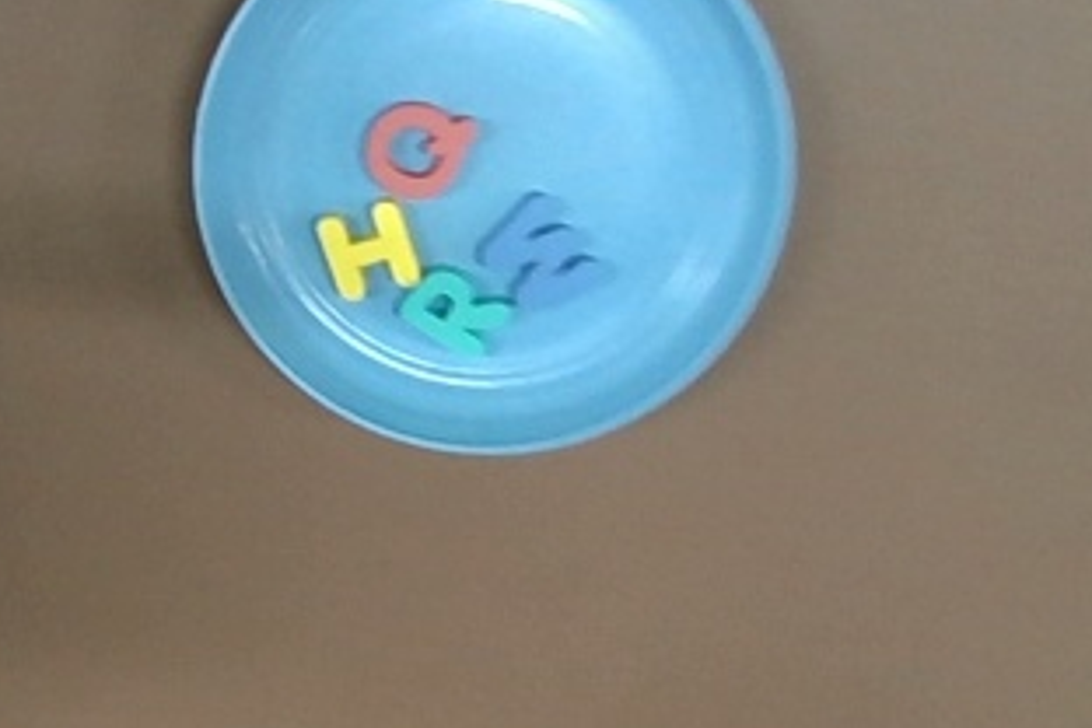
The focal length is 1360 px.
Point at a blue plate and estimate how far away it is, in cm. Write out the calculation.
Position in the image: (498, 145)
Opposite edges: (197, 162), (792, 162)
Apparent size = 792 - 197 = 595 px
Physical size ≈ 19.6 cm
Distance = focal length · physical size / apparent size = 1360 · 19.6 / 595 = 44.8 cm
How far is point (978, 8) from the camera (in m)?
0.452
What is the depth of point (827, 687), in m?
0.545
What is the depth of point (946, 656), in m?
0.540
